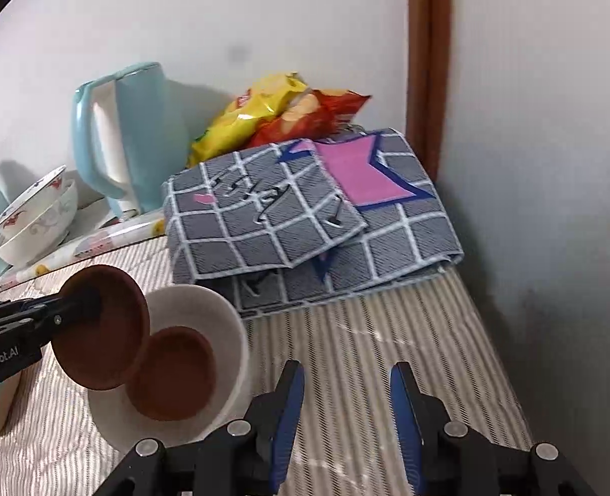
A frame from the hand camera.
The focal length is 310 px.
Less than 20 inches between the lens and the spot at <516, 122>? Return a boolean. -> true
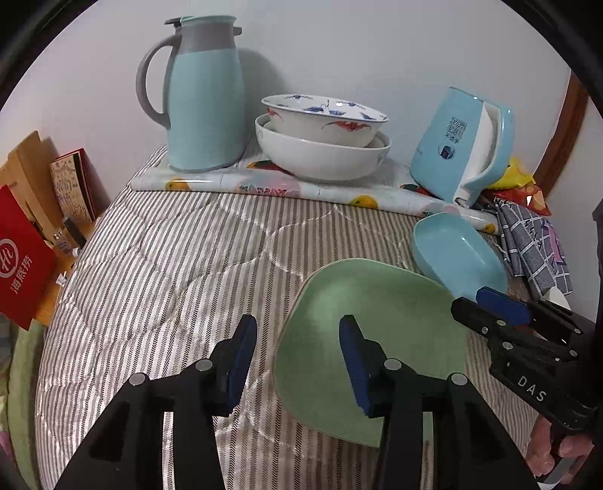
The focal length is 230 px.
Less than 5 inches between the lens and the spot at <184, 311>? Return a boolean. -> false
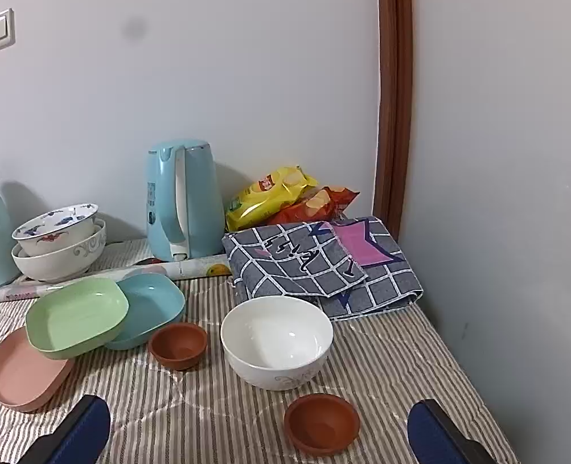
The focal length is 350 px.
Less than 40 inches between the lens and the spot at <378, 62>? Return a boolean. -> true
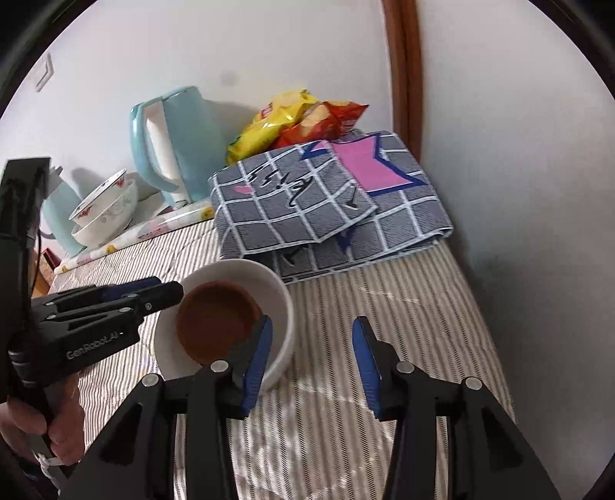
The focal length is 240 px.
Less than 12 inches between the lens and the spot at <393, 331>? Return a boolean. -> true
